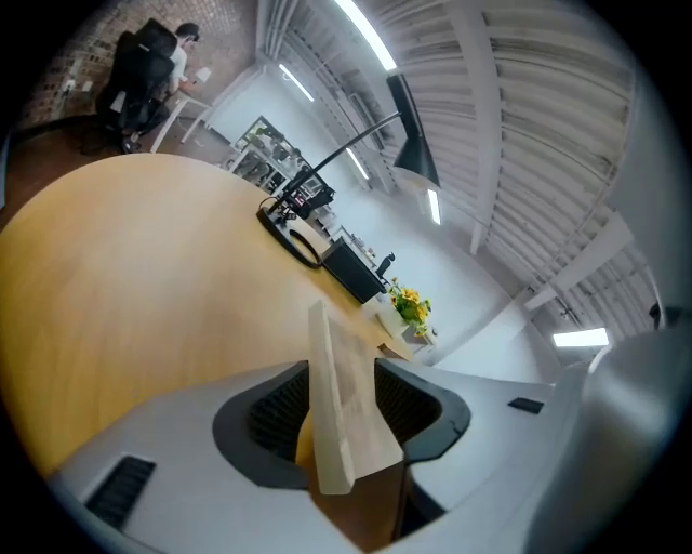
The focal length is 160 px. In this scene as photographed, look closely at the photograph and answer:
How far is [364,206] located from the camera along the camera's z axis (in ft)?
17.81

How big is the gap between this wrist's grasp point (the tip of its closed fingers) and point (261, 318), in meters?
0.12

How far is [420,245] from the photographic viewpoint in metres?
4.03

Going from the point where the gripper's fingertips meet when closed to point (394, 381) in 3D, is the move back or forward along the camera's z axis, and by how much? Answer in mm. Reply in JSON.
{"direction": "back", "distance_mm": 23}

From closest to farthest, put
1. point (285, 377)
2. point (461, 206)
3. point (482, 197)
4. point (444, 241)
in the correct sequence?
1. point (285, 377)
2. point (482, 197)
3. point (461, 206)
4. point (444, 241)

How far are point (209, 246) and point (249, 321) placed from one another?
0.11 metres

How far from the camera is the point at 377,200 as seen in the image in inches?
207.45

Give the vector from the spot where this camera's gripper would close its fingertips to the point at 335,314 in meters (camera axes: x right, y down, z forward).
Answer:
(-0.030, 0.028, 0.224)

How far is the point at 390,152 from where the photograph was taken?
11.494ft

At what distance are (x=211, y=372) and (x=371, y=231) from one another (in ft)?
17.04

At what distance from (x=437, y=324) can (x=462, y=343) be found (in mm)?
675

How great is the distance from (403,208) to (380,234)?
3.651ft

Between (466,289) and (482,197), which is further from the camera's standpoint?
(466,289)

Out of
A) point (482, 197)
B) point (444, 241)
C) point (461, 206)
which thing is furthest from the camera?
point (444, 241)

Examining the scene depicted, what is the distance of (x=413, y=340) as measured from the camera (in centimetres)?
332.0

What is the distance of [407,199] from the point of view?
466.5 cm

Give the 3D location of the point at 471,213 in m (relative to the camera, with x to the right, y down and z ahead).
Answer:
(2.609, -1.282, 2.774)

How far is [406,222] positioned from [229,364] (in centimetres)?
499.7

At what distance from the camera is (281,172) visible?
2.16 metres

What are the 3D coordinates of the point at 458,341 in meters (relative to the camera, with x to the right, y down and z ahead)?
(2.366, 1.386, 2.888)

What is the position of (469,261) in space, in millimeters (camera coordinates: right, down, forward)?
(2850, -325, 3231)

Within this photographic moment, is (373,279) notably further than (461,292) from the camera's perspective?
No

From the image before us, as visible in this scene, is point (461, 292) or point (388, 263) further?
point (388, 263)

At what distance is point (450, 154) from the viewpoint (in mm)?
2109

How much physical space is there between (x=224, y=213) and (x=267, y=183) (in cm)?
365.2

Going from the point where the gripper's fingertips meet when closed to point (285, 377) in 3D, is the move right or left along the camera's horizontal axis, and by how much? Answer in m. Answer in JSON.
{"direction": "left", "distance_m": 0.043}

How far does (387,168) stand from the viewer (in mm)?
4412
